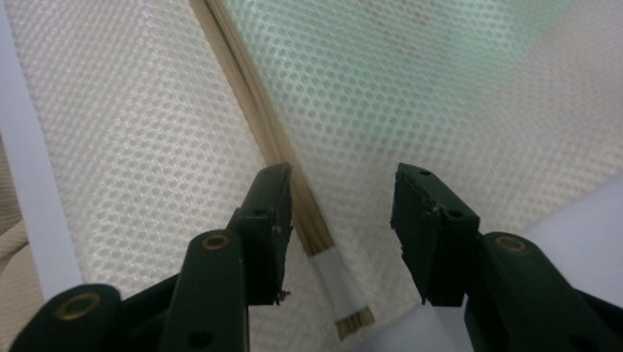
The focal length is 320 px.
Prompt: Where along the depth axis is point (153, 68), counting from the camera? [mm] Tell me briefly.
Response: Looks like 145 millimeters.

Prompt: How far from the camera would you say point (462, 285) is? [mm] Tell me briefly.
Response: 75 millimeters from the camera.

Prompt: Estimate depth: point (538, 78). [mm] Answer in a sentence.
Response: Its depth is about 151 millimeters.

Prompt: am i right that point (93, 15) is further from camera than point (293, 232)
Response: Yes

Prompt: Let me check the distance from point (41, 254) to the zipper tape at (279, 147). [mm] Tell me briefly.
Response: roughly 103 millimeters

